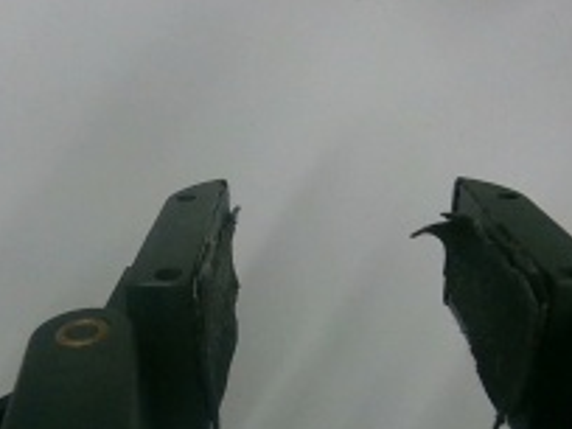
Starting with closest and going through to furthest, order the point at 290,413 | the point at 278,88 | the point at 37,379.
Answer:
the point at 37,379
the point at 290,413
the point at 278,88

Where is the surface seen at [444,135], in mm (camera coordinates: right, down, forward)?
(48, -24, 185)

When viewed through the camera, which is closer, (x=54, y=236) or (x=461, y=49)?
(x=54, y=236)

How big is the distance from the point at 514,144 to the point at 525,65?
0.088ft

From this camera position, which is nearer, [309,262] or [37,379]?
[37,379]

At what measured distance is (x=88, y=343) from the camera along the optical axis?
7.3 centimetres

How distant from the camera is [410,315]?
171 millimetres

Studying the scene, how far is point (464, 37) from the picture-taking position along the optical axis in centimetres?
19.3

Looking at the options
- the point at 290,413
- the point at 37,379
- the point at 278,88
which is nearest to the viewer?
the point at 37,379

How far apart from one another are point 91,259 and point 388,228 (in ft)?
0.276

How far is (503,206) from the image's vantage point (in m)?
0.097

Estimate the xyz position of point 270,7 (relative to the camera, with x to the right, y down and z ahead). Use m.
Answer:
(-0.005, -0.064, 0.190)

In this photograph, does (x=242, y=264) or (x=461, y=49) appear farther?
(x=461, y=49)

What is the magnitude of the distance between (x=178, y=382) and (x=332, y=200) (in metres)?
0.104

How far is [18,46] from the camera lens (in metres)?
0.182

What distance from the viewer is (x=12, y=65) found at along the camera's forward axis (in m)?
0.180

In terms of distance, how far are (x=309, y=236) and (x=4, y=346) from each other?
8.7 cm

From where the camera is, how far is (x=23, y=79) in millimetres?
180

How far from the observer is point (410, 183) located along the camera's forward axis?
180 mm

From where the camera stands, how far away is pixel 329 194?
178mm

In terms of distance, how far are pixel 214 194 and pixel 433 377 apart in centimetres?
9.3

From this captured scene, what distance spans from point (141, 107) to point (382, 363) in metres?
0.101

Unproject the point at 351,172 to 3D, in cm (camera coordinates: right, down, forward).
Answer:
(1.9, -1.2, 18.0)
